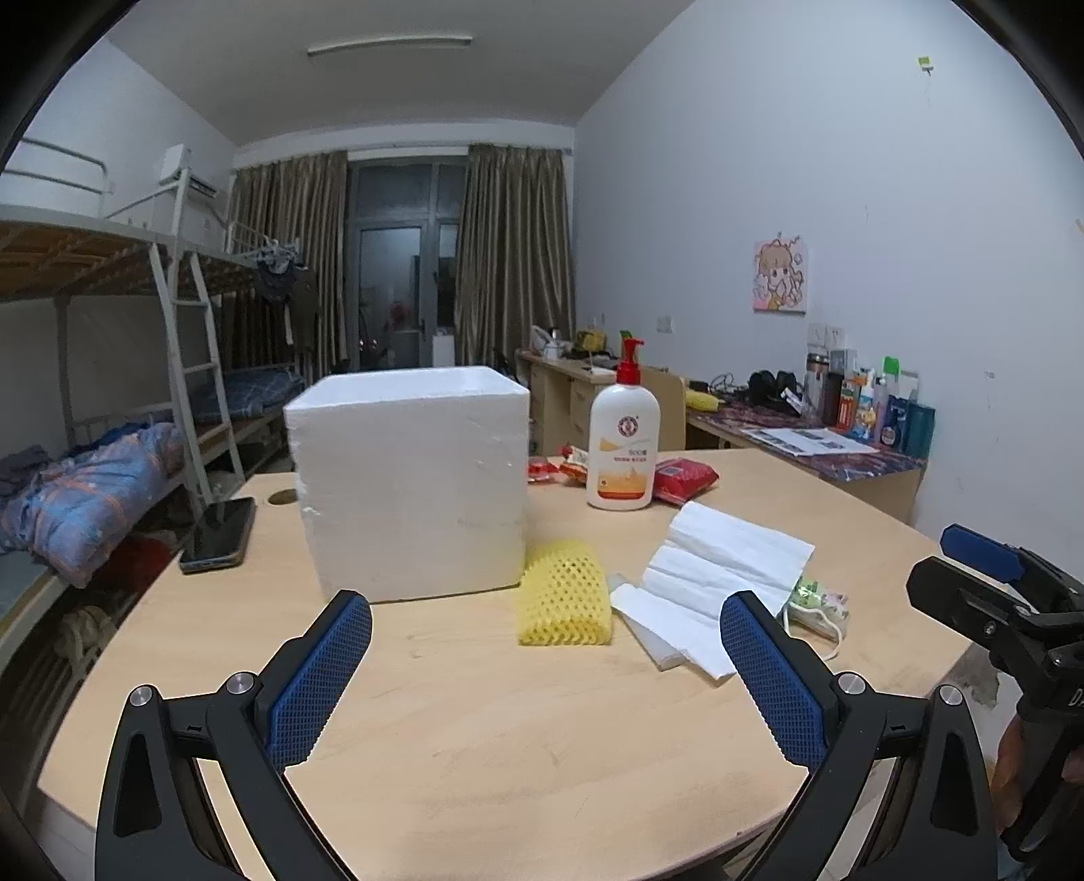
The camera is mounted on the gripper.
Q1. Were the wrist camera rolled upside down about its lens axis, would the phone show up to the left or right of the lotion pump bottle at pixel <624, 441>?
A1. Right

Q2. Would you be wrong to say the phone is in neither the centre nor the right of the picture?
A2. No

